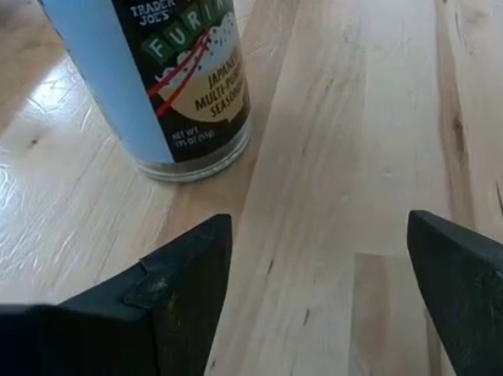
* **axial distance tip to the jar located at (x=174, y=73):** 0.033 metres.
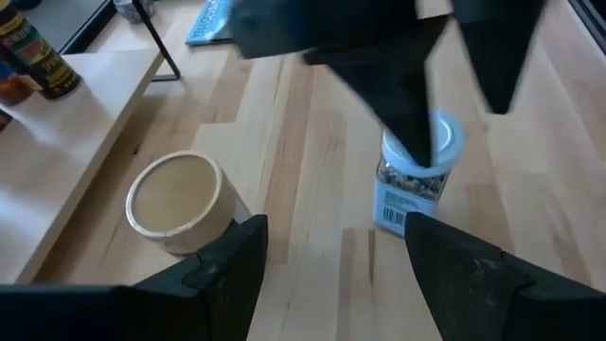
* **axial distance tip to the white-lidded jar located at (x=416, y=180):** 0.073 metres.
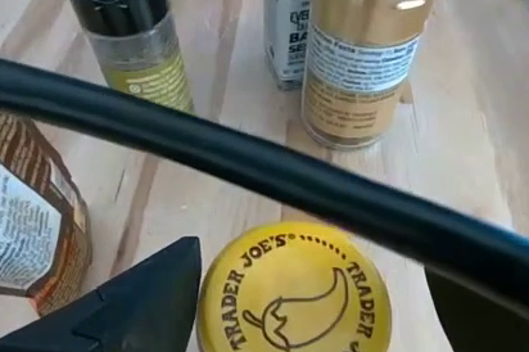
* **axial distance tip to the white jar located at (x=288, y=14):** 0.163 metres.
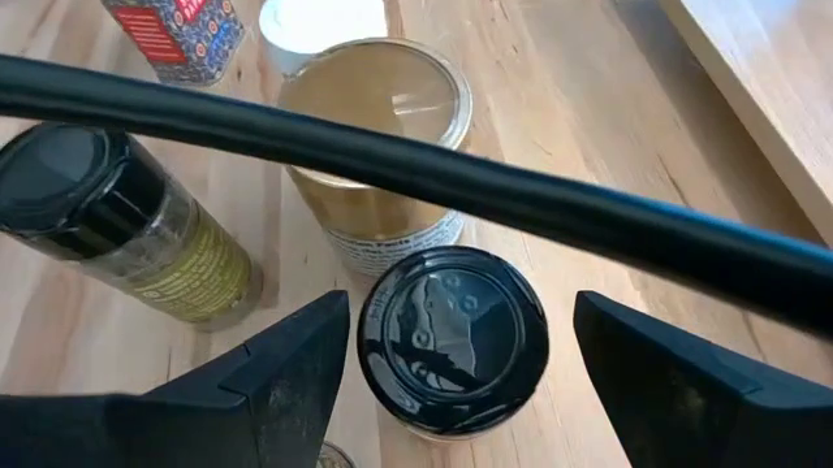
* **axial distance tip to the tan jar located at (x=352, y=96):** 0.035 metres.
